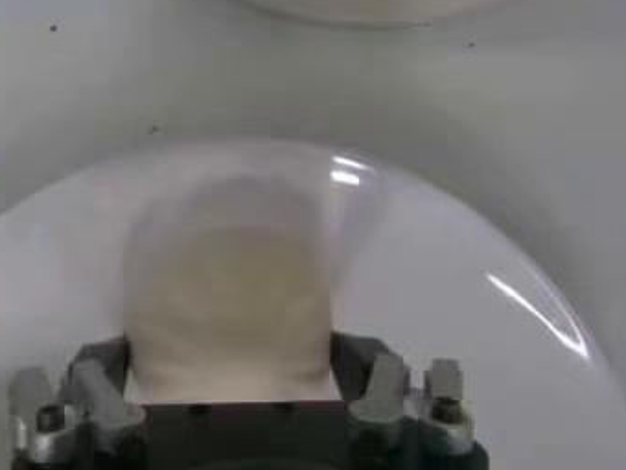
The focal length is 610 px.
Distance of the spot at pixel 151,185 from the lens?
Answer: 22.4 cm
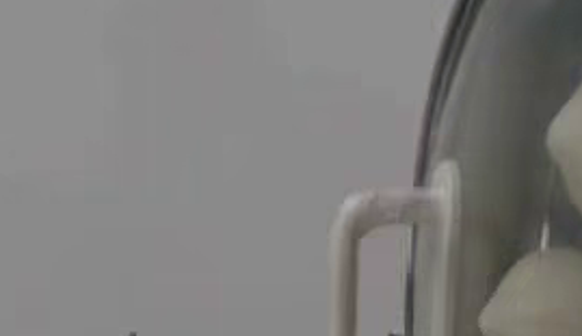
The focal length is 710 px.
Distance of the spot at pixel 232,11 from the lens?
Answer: 59.9 cm
